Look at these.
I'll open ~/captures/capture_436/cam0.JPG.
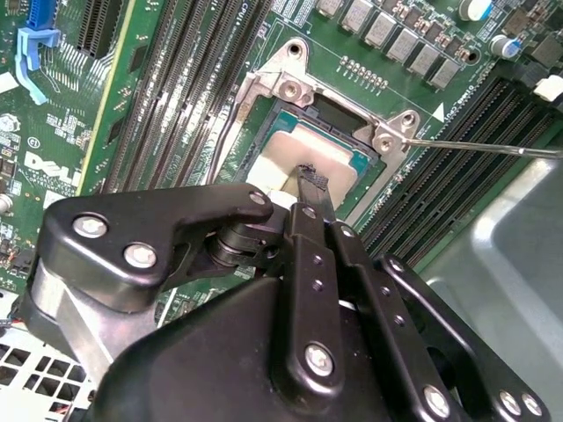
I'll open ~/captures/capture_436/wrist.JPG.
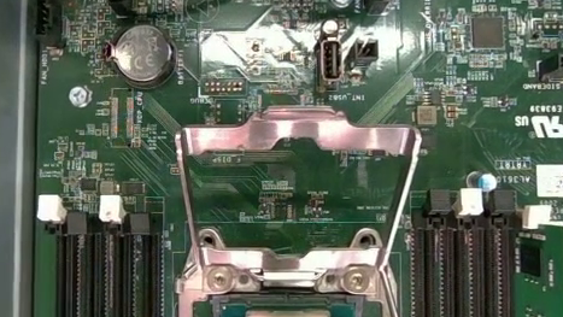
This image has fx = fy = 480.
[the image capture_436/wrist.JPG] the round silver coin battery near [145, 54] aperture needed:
0.021 metres
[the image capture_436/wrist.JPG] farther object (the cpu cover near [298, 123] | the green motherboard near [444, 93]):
the green motherboard
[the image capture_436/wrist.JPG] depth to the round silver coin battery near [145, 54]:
0.167 metres
